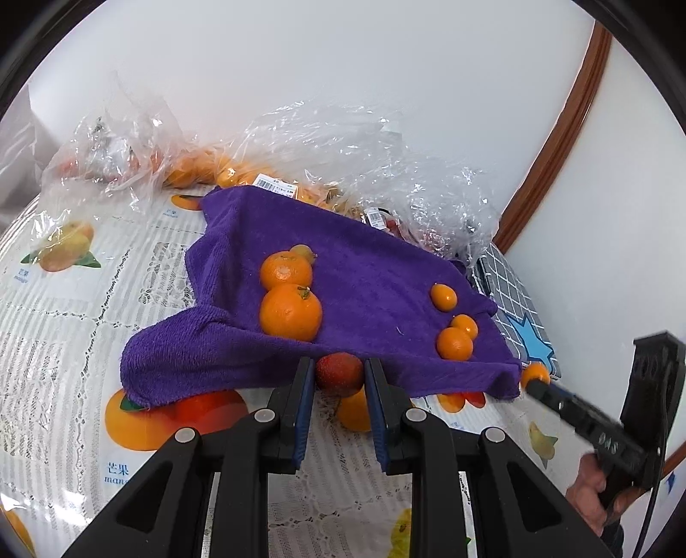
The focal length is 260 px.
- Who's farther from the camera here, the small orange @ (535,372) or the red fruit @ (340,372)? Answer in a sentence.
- Given the small orange @ (535,372) and the red fruit @ (340,372), the farther one from the lens is the small orange.
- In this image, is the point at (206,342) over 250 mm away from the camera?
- No.
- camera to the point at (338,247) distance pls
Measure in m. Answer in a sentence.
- The point at (338,247) lies at roughly 0.316 m from the camera.
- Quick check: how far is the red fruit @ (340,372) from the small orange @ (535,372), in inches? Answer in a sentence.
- The 3D distance between the red fruit @ (340,372) and the small orange @ (535,372) comes to 7.3 in.
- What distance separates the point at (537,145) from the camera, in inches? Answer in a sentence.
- From the lens, the point at (537,145) is about 19.0 in away.
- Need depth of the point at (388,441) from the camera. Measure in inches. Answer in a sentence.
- The point at (388,441) has a depth from the camera of 2.8 in.
